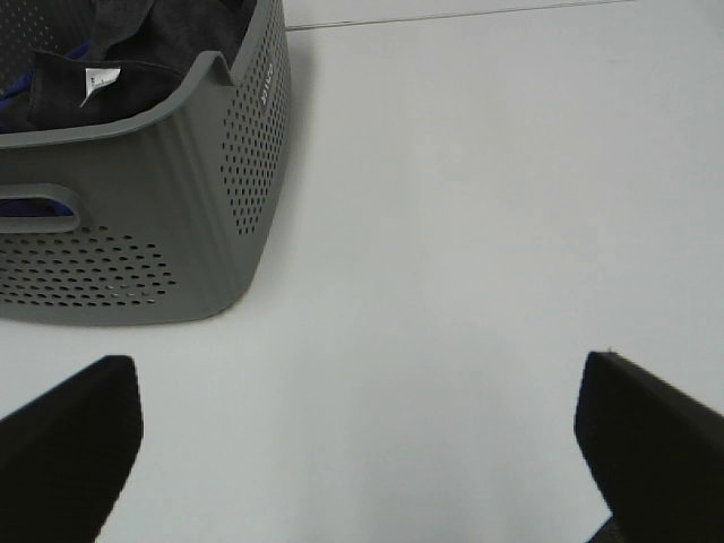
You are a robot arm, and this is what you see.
(1) Would the gripper's fingertips be past the small white label at pixel (100, 79) after a 200 mm push forward? (yes/no)
Solution: no
(2) Would the grey perforated basket at pixel (182, 226) be too far away for the gripper fingertips to reach if they can move at most 100 mm in a straight line? (yes/no)
Solution: yes
(3) Tell me: right or left, which direction moves the gripper away from the small white label at pixel (100, 79)?
Solution: right
